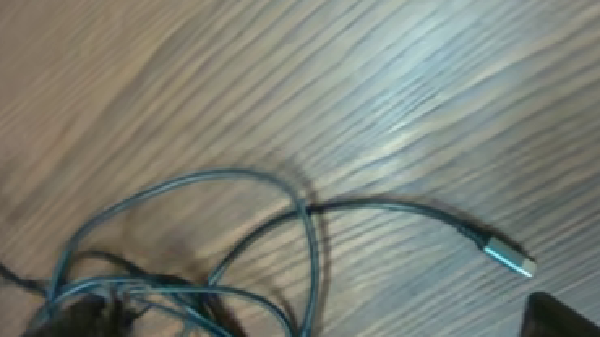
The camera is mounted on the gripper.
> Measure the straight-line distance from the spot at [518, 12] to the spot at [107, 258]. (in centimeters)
29.0
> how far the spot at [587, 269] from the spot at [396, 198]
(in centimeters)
10.2
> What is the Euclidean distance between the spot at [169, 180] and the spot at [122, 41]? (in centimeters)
9.2
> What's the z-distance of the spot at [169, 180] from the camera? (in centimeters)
33.2
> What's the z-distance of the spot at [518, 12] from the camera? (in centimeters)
25.2
